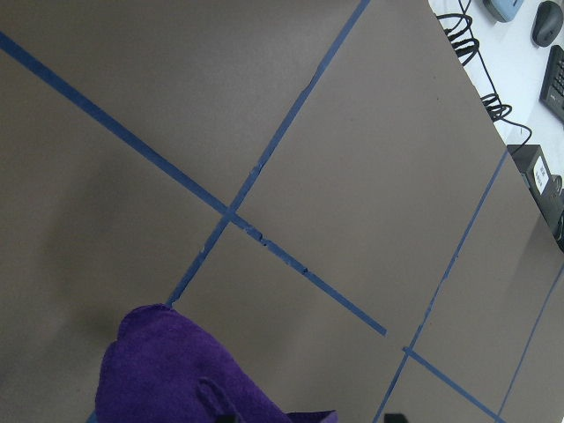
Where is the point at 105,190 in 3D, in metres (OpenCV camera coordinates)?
(-0.149, -0.020, 0.346)

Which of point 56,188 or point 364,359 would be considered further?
point 364,359

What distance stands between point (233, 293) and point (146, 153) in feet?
0.556

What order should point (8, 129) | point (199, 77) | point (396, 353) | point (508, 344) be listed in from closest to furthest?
point (8, 129), point (199, 77), point (396, 353), point (508, 344)

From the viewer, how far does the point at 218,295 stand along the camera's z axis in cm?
42.4

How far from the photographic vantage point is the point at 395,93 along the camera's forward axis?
0.541m

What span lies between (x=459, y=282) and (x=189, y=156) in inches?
20.72

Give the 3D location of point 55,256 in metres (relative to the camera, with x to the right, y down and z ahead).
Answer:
(-0.183, 0.035, 0.330)

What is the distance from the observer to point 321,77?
46.6cm

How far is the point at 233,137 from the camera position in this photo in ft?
1.349

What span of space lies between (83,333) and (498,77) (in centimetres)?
89.9

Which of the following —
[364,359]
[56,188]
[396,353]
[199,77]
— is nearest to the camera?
[56,188]

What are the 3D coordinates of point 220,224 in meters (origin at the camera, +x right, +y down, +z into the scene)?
(-0.062, 0.010, 0.415)

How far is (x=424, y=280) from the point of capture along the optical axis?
0.636 meters

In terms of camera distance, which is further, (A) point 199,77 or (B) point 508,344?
(B) point 508,344

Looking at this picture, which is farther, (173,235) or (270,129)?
(270,129)

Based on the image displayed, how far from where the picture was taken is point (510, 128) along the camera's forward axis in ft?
2.987

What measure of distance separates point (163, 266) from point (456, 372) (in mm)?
594

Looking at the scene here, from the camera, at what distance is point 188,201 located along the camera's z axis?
0.391 meters

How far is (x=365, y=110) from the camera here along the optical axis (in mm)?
513

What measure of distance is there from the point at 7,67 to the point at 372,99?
0.385 metres

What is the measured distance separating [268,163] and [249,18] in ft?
0.474

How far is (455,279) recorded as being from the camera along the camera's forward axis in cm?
68.7
